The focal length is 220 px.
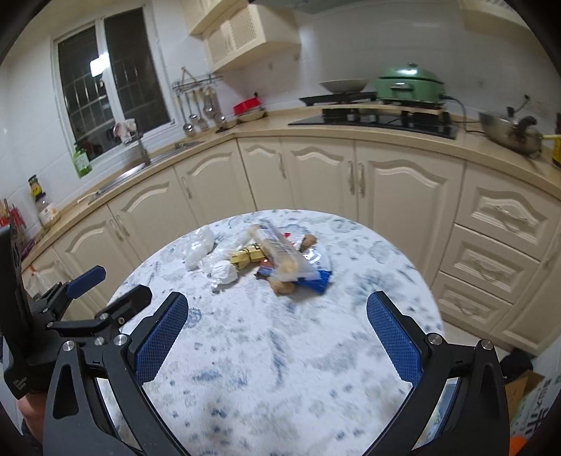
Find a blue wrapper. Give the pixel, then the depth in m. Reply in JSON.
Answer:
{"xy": [317, 278], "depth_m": 0.264}

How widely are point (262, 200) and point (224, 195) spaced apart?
24.6 centimetres

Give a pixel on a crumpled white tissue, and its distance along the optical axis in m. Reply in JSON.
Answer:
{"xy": [224, 272], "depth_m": 0.318}

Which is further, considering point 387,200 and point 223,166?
point 223,166

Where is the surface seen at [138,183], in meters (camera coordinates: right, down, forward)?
(-0.717, -0.249, 0.946)

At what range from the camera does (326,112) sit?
91.9 cm

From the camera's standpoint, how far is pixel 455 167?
0.448 meters

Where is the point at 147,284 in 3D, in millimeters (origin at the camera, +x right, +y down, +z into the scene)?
(-252, 105, 364)

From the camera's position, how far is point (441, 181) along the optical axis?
511 millimetres

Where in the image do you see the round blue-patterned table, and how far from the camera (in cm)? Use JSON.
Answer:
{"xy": [280, 368], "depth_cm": 20.3}

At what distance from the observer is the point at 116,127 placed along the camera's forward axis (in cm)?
97.6

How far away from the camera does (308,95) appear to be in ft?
4.247

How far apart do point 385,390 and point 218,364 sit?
19.1 cm

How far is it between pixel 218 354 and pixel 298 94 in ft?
5.301

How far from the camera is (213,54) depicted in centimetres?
127.1

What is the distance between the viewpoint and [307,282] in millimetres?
272

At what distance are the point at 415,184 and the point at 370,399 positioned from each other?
661 mm

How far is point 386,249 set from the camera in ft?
1.010

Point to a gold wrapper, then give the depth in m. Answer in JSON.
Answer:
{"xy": [247, 255], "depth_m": 0.338}

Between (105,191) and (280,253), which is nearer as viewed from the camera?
(280,253)

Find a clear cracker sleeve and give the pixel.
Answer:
(278, 251)

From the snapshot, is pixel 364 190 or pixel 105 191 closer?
pixel 364 190

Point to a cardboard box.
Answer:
(528, 398)
